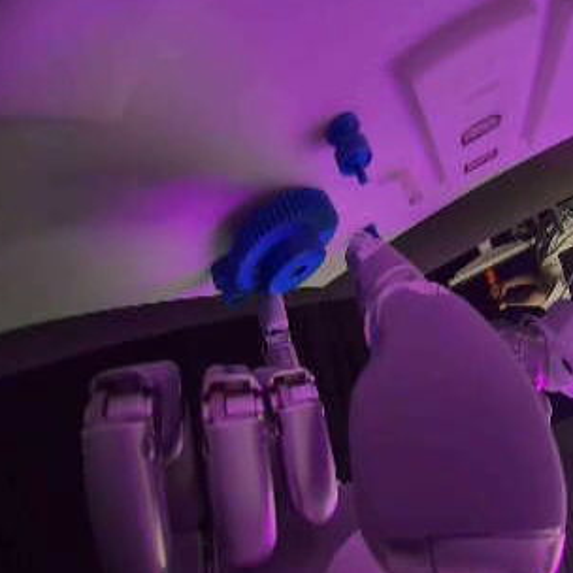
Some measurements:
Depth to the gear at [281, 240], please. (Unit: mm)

It's roughly 127 mm from the lens.

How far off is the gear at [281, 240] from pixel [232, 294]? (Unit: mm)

About 45 mm apart.

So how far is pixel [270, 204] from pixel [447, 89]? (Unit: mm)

I'd say 86 mm.

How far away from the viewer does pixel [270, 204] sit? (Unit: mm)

Close to 123 mm.

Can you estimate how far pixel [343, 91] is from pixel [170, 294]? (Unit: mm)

Best guess: 140 mm.

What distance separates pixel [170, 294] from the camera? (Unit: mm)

Pixel [170, 294] sits about 165 mm away.

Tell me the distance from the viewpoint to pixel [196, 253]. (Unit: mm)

Depth: 137 mm.

